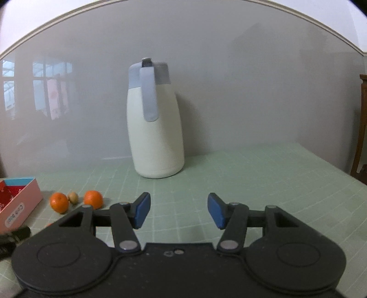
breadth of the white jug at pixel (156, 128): 5 inches.
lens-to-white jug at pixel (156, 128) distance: 14 inches.
